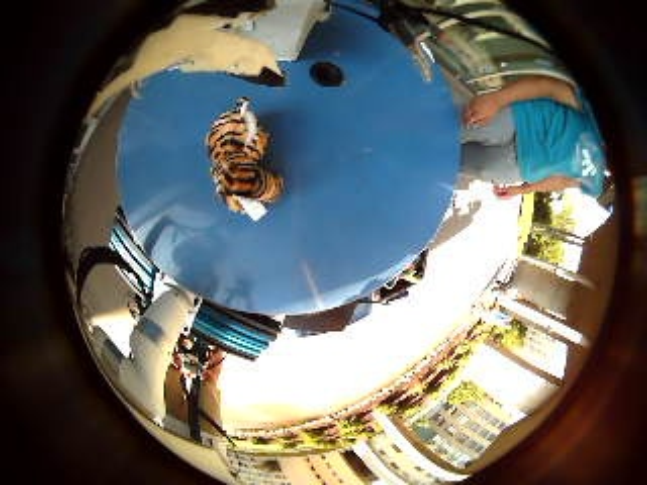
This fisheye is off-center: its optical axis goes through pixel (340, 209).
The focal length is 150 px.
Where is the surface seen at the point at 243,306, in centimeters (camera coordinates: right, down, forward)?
(-20.0, 17.2, 27.0)

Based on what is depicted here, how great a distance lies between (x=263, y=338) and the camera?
349 mm

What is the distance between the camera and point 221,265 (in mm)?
240

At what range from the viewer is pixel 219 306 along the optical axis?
11.26 inches

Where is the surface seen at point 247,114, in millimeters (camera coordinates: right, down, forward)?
(-120, -150, 156)

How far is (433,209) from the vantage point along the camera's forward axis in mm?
422

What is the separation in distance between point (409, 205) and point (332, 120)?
0.277 metres

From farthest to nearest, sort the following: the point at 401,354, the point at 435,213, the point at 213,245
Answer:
1. the point at 401,354
2. the point at 435,213
3. the point at 213,245

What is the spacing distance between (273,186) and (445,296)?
3773mm

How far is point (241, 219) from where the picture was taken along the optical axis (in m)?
0.242

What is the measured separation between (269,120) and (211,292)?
351 mm

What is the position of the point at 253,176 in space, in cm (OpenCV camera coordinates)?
(-10.7, -6.2, 17.5)

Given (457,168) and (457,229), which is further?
(457,229)

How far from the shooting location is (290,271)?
11.59 inches

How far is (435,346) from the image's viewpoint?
3.146 meters

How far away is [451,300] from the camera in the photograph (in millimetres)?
2856

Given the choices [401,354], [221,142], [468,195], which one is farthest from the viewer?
[401,354]

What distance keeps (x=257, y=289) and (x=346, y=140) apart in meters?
0.353

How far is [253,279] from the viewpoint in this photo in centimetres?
26.9

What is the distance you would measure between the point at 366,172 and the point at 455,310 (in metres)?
4.903

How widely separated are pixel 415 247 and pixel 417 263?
999 millimetres

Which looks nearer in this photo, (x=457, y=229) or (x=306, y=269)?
(x=306, y=269)

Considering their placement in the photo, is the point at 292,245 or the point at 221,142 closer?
the point at 221,142
